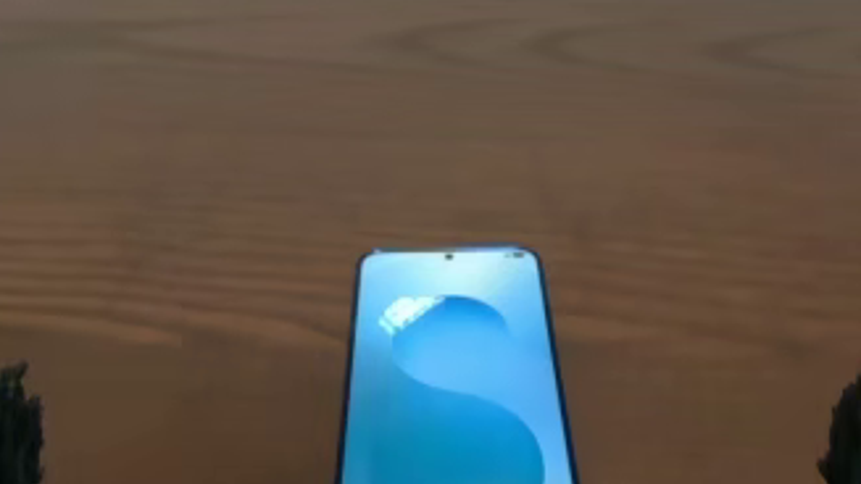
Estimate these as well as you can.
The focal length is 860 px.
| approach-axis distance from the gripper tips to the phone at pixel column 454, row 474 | 12 cm |
